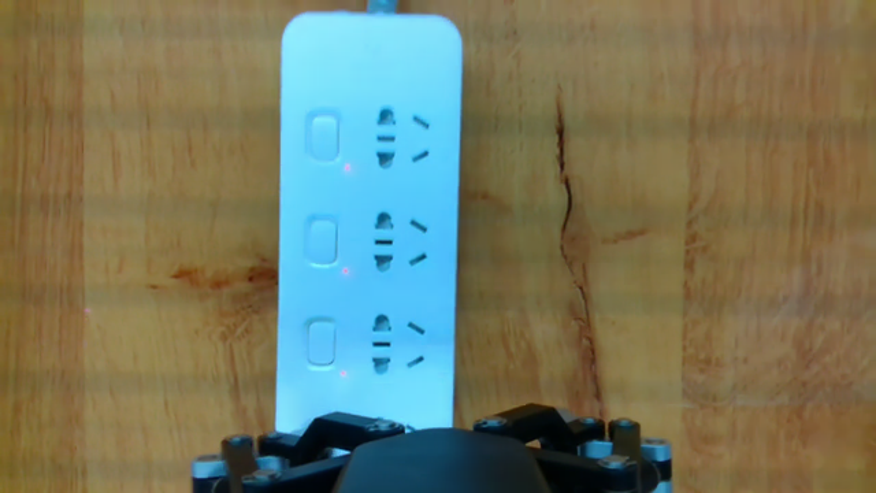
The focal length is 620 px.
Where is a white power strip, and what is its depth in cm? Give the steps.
Position in the image: (372, 63)
Edges: (281, 221), (458, 224)
Apparent size = sqrt((458 - 281)**2 + (224 - 221)**2) = 177 px
True size ~ 7.3 cm
Depth = focal length * true size / apparent size = 620 * 7.3 / 177 = 25.6 cm
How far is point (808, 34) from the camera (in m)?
0.28
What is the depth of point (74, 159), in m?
0.28
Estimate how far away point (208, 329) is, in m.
0.28
